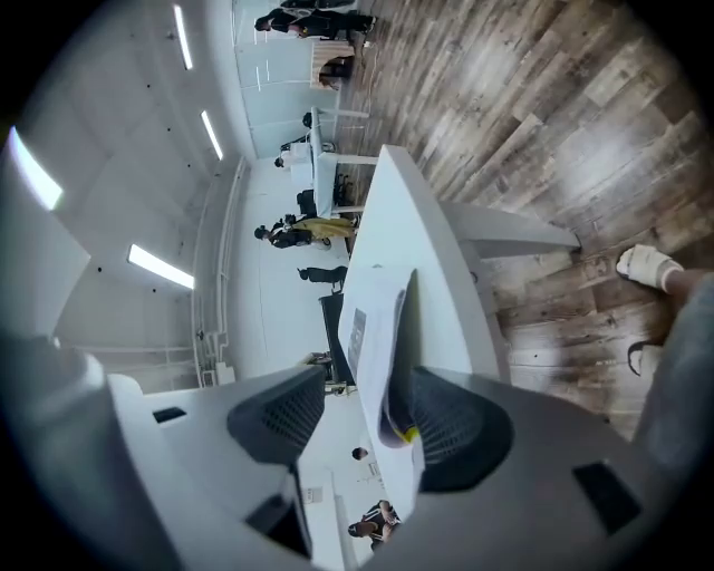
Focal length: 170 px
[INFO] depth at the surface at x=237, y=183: 325.5 cm
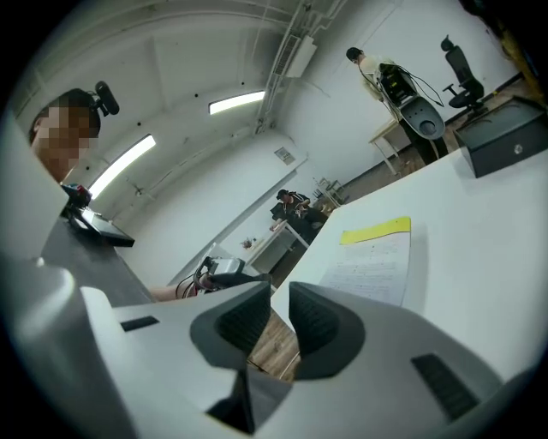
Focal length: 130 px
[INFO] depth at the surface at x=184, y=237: 229.0 cm
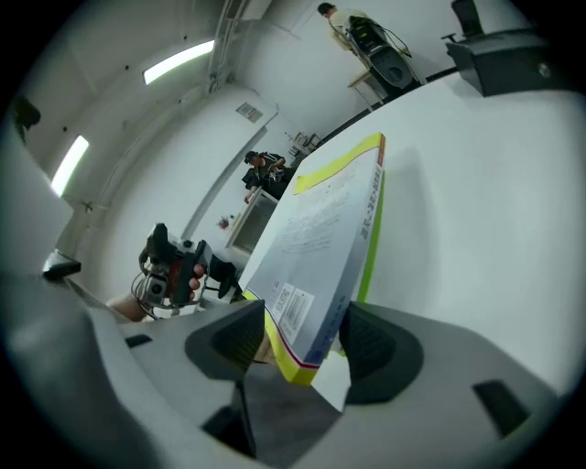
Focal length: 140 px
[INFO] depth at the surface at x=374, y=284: 12.1 cm
